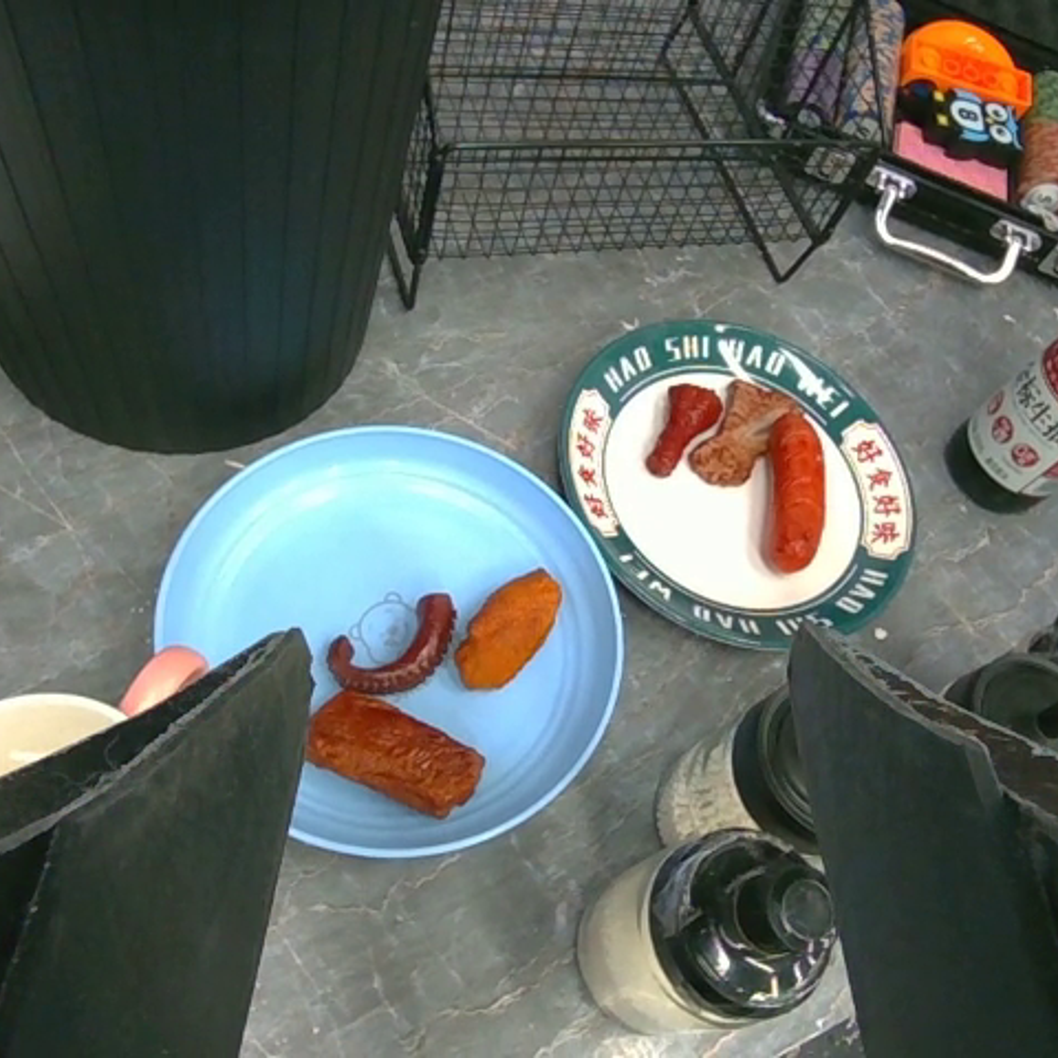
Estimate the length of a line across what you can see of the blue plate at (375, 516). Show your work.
Actual size ≈ 19.6 cm
Opposite edges: (275, 453), (531, 814)
Apparent size = √((531 − 275)² + (814 − 453)²) = 443 px
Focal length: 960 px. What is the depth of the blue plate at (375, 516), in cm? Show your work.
Depth = focal length × actual size / apparent size = 960 × 19.6 / 443 = 42.5 cm
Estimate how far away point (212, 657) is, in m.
0.402
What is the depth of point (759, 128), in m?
0.641
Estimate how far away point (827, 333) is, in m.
0.602
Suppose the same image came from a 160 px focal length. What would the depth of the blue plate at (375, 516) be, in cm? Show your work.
Depth = focal length × actual size / apparent size = 160 × 19.6 / 443 = 7.1 cm
